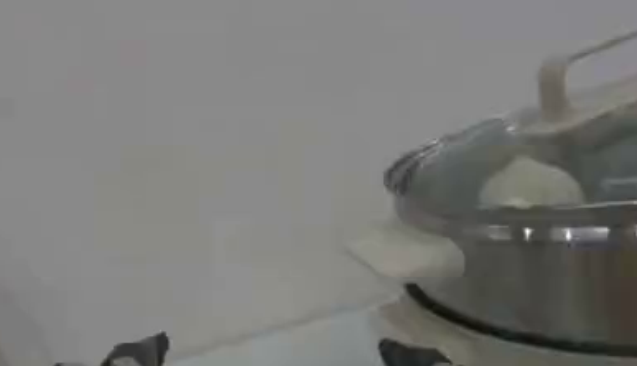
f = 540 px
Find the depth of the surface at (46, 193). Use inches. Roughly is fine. 18 inches.
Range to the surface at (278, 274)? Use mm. 524 millimetres.
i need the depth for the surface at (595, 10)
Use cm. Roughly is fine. 53 centimetres.
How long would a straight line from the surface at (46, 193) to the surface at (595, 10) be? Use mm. 522 millimetres.
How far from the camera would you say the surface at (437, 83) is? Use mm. 514 millimetres.
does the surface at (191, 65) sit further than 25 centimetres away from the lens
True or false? True.
